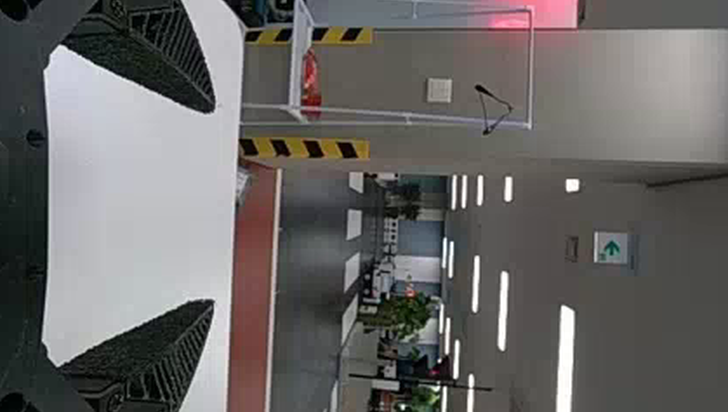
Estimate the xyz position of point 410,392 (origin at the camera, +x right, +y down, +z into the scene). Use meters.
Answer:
(1.425, 5.654, 11.397)

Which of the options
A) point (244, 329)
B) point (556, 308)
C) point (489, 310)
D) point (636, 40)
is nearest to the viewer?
point (636, 40)

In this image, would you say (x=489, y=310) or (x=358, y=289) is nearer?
(x=489, y=310)

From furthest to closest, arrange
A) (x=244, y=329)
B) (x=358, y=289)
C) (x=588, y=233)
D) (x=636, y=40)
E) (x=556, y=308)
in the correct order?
1. (x=358, y=289)
2. (x=556, y=308)
3. (x=588, y=233)
4. (x=244, y=329)
5. (x=636, y=40)

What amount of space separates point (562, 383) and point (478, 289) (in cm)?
424.2

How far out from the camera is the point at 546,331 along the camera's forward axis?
425.8 cm

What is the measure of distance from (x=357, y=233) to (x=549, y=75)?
19.936ft

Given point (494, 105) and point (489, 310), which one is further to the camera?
point (489, 310)

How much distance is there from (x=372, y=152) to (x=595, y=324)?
8.580 feet

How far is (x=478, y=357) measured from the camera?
297.62 inches

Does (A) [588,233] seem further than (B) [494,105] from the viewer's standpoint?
Yes

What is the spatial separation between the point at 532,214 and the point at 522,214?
17.44 inches

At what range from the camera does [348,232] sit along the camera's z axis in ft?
21.759

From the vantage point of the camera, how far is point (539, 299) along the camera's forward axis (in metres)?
4.558

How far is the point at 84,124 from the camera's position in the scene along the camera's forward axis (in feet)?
0.815

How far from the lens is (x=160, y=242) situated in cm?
33.2

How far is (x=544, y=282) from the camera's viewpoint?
4418 mm

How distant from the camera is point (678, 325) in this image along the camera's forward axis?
224.7 centimetres

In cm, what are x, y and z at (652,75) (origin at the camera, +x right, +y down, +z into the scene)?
(144.0, -65.2, 186.0)

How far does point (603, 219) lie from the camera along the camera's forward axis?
10.384ft

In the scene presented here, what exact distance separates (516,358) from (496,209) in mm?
2670

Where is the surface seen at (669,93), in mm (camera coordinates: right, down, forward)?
(1515, -560, 1846)

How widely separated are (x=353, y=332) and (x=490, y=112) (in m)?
6.268
